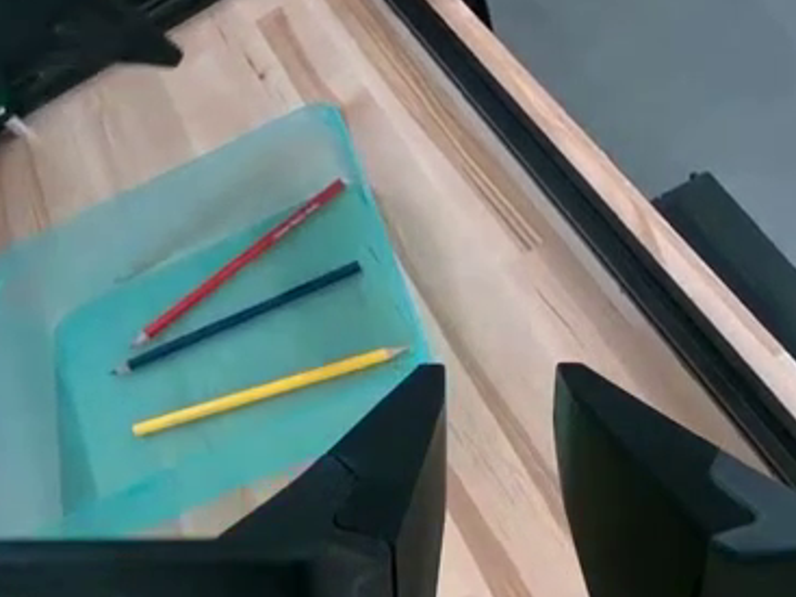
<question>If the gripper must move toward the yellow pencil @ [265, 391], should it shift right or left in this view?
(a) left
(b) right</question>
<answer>a</answer>
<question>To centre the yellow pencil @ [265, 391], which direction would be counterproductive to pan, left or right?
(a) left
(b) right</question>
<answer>b</answer>
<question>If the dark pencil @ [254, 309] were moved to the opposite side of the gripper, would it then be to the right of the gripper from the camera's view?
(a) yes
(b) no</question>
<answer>a</answer>
